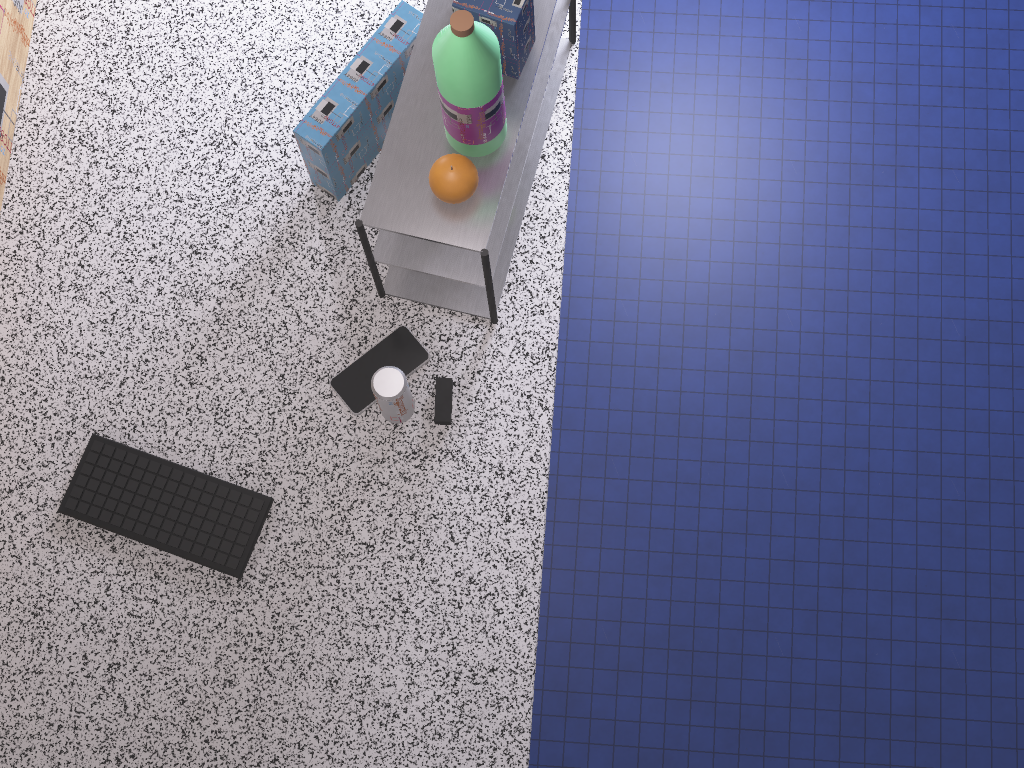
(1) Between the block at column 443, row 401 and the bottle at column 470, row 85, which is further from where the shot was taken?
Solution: The block is further.
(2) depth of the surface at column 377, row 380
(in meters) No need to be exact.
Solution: 2.5 m, roughly.
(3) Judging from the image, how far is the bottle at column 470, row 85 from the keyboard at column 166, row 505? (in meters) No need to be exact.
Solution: Estimated: 0.8 m.
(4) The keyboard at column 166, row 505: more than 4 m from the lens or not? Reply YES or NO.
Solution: NO
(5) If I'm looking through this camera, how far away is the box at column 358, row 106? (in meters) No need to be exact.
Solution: It's roughly 2.5 m from the lens.
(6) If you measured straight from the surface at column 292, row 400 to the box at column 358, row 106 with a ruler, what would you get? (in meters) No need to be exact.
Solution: 0.5 m or so.
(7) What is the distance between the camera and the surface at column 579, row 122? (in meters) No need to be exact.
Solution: Approximately 3.5 m.
